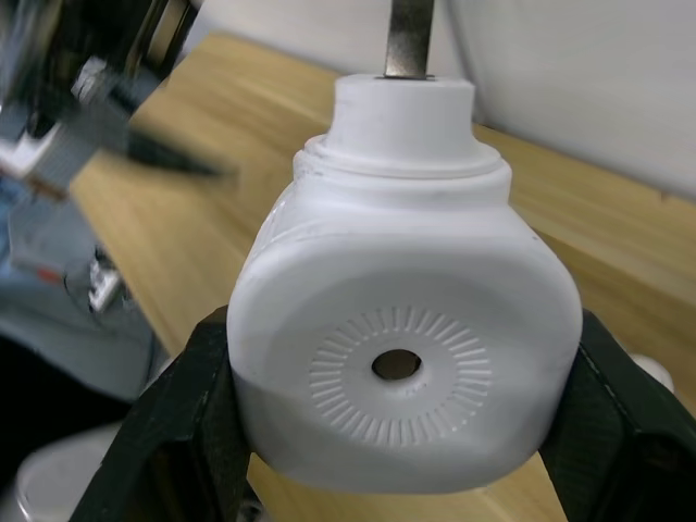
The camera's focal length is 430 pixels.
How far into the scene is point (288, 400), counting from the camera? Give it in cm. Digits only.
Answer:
6.9
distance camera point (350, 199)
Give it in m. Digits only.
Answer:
0.063
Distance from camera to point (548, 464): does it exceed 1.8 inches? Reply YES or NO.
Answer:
YES
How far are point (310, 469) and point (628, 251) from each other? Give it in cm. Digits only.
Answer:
22.1
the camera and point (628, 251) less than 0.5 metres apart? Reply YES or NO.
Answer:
YES
